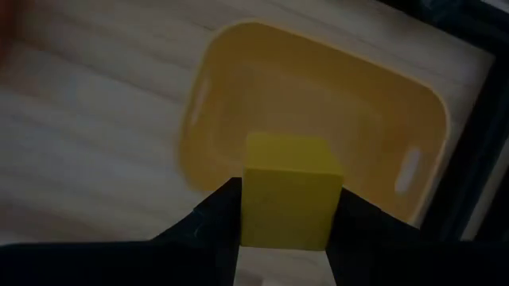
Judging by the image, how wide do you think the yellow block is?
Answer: 3.0 cm
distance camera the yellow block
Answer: 7.8 cm
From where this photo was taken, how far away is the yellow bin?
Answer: 20.2 cm
